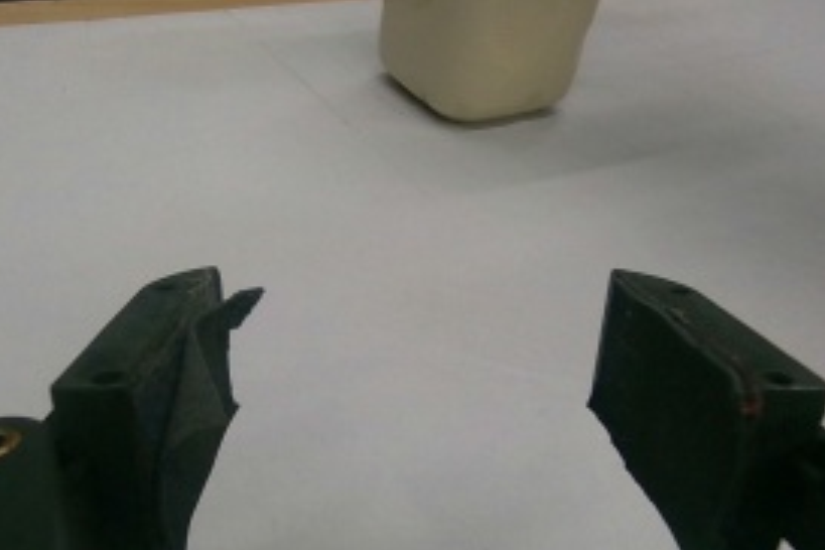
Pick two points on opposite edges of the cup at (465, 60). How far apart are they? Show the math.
Real span ≈ 9.5 cm
Opposite edges: (382, 60), (578, 60)
Span in the image = 578 − 382 = 196 px
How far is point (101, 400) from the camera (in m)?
0.074
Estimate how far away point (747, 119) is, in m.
0.359
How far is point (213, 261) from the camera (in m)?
0.227
